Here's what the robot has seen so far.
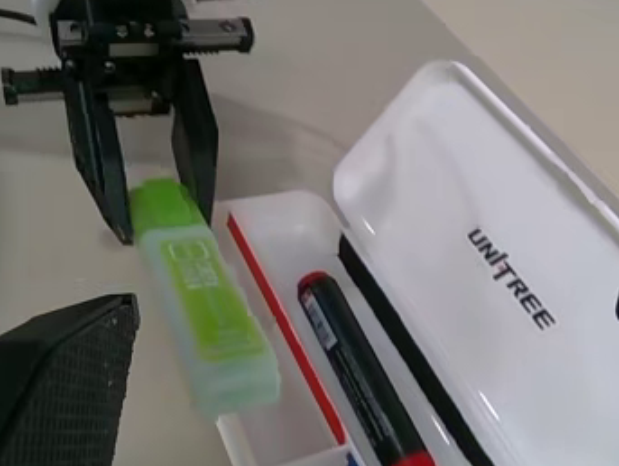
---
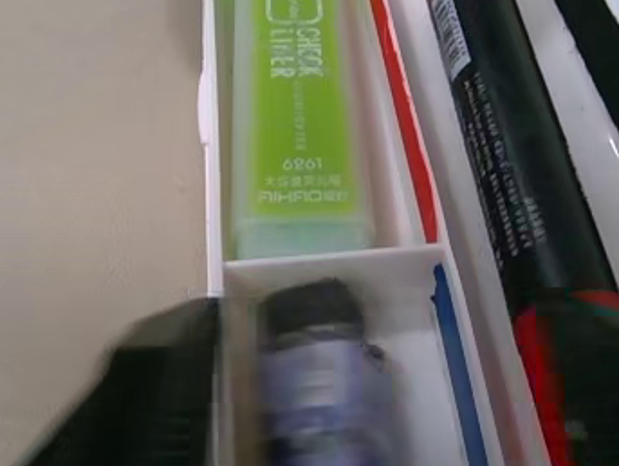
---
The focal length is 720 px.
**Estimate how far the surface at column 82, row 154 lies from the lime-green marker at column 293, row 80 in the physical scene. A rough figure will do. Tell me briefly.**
Approximately 2 inches.

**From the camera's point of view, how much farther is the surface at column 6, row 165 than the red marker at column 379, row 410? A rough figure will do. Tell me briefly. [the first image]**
Estimated 3 inches.

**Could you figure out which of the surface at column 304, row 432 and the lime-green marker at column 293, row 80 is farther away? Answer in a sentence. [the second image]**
I'd go with the lime-green marker at column 293, row 80.

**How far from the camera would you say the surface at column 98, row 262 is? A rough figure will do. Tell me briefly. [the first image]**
About 13 inches.

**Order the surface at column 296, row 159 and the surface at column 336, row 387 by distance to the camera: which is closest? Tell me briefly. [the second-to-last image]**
The surface at column 336, row 387, I think.

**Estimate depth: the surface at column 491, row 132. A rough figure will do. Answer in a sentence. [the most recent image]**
It's roughly 6 inches from the lens.

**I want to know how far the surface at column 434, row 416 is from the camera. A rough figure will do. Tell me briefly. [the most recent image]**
5 inches or so.

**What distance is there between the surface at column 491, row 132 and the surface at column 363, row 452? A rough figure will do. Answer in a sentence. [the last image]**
The distance is about 3 inches.

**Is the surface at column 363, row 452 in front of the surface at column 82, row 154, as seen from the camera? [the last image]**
Yep

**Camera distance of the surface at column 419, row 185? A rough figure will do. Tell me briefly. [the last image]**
5 inches from the camera.

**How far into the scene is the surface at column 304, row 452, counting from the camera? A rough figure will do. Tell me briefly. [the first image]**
Estimated at 11 inches.

